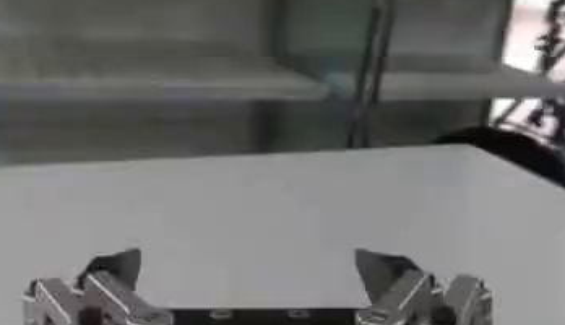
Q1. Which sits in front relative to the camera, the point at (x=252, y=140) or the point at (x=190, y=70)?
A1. The point at (x=190, y=70)

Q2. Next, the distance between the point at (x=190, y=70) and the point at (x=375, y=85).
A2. Approximately 0.43 m

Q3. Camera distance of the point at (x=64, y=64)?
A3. Approximately 1.12 m

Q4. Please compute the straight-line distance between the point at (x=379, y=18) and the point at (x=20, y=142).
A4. Approximately 0.96 m

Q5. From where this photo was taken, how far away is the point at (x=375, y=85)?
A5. Approximately 1.25 m

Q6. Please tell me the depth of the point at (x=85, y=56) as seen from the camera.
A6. Approximately 1.20 m

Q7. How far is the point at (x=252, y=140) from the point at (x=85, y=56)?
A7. Approximately 0.63 m

